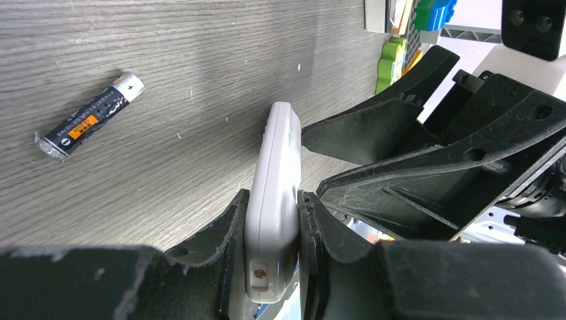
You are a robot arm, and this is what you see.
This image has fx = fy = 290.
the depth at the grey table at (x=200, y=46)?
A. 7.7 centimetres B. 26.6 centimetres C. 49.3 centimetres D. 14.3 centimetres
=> D. 14.3 centimetres
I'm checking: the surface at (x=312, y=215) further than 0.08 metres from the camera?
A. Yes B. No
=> A. Yes
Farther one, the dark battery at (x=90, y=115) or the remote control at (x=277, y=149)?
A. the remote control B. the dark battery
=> A. the remote control
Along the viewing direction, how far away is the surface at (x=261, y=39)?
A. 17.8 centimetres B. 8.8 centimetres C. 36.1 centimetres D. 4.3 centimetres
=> A. 17.8 centimetres
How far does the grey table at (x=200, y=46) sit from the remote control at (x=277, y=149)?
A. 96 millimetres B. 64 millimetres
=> B. 64 millimetres
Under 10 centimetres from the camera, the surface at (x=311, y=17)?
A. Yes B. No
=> B. No
